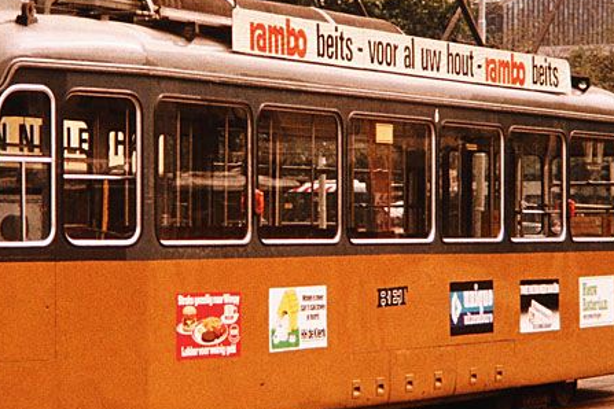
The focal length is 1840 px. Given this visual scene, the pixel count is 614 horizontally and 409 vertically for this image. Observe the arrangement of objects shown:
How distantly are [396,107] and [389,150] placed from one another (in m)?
0.35

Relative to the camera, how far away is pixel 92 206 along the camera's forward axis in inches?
457

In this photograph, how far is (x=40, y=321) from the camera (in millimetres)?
11282

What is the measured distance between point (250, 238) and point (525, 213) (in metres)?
4.16

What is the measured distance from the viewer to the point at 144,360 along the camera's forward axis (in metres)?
11.9

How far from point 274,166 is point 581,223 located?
198 inches

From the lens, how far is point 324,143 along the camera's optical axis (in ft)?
44.8

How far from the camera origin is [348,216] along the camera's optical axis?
13.9 m

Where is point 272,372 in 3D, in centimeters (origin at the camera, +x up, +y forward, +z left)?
(-119, 1311, 24)

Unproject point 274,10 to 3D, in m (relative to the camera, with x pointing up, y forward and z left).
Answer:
(1.52, 14.39, 0.26)

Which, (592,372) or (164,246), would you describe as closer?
(164,246)

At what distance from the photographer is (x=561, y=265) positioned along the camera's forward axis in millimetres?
16815

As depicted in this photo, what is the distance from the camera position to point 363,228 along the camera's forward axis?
14095 mm

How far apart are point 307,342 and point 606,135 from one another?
538 centimetres

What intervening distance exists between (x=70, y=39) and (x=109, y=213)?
1138 millimetres

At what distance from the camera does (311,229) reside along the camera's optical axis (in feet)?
44.3

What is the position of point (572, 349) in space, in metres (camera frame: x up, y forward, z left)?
(-1.33, 17.11, -2.43)

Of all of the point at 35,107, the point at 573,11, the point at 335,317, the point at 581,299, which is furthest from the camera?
the point at 573,11

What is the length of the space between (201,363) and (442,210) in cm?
340

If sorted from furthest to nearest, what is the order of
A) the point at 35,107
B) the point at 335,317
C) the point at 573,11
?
1. the point at 573,11
2. the point at 335,317
3. the point at 35,107

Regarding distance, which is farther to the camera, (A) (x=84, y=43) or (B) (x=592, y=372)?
(B) (x=592, y=372)

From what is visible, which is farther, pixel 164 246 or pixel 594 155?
pixel 594 155

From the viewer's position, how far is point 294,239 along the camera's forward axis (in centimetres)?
1330
